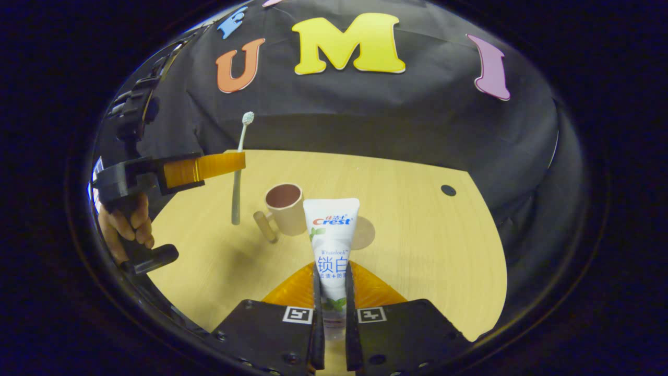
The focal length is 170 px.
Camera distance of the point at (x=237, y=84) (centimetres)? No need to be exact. 46 cm
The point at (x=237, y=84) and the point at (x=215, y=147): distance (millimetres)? 507 mm
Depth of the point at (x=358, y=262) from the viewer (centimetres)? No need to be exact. 33 cm
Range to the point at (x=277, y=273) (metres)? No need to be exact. 0.31 m
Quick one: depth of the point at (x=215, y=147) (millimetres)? 788 mm
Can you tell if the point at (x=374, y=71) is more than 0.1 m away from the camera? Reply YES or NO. YES
